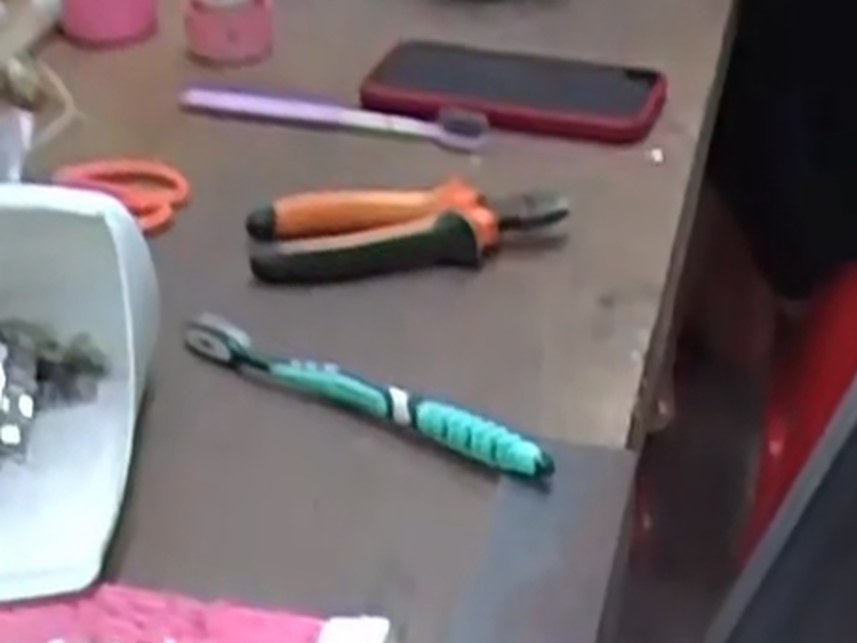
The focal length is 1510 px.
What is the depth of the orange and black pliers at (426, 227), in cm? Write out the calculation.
Edge pixels: (248, 235), (569, 210)
Actual span parallel to the image plane ≈ 15.5 cm
Span in pixels = √((569 − 248)² + (235 − 210)²) = 322 px
Distance from the camera = focal length × actual span ÷ span in pixels = 1510 × 15.5 ÷ 322 = 72.7 cm
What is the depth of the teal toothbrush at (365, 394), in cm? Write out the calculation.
Edge pixels: (185, 325), (554, 468)
Actual span parallel to the image plane ≈ 16.4 cm
Span in pixels = √((554 − 185)² + (468 − 325)²) = 396 px
Distance from the camera = focal length × actual span ÷ span in pixels = 1510 × 16.4 ÷ 396 = 62.5 cm
